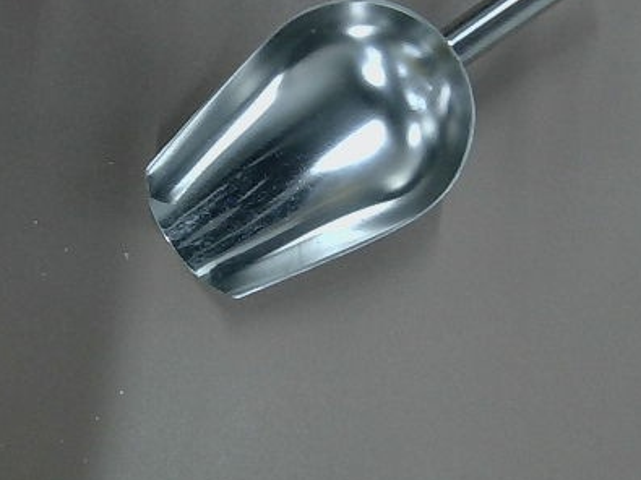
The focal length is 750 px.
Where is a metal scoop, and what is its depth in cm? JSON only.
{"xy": [314, 167], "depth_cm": 32.6}
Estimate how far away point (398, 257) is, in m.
0.351
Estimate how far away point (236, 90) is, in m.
0.320
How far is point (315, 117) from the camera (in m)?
0.324
